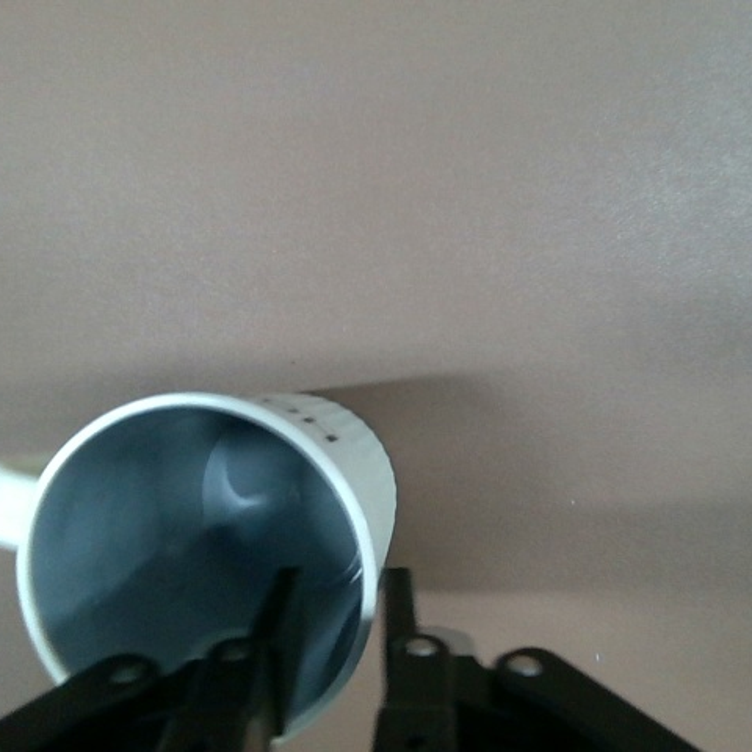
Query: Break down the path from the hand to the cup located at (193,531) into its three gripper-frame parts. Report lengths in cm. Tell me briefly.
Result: 5.2cm left, 0.4cm up and 3.9cm forward to get there.
